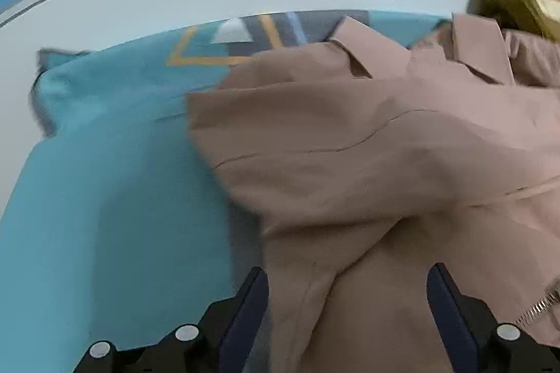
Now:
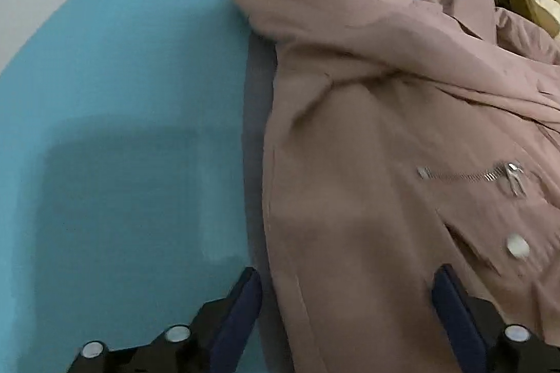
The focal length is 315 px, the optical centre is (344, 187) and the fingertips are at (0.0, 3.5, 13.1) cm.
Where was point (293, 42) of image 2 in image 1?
[273, 223]
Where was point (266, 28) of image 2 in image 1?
[235, 194]
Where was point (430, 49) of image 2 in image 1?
[452, 171]
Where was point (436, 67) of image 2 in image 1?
[463, 190]
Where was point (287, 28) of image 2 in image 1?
[261, 192]
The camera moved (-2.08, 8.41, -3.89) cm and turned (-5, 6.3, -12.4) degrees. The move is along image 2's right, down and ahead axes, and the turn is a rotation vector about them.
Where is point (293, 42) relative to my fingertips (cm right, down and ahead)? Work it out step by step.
Same point in image 1: (273, 223)
Lens distortion: too large to triangulate
Depth by eye ≈ 19.0 cm
Right of the camera ≈ -3.3 cm
Down from the camera ≈ -9.5 cm
From the fingertips = (right, down, depth) − fingertips = (-3.3, -9.5, 19.0) − (0.0, 3.5, 13.1) = (-3.3, -13.0, 5.9) cm
Between the fingers? no
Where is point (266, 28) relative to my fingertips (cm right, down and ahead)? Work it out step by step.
Same point in image 1: (235, 194)
Lens distortion: too large to triangulate
Depth by eye ≈ 19.0 cm
Right of the camera ≈ -5.3 cm
Down from the camera ≈ -10.8 cm
From the fingertips = (right, down, depth) − fingertips = (-5.3, -10.8, 19.0) − (0.0, 3.5, 13.1) = (-5.3, -14.3, 5.9) cm
Between the fingers? no
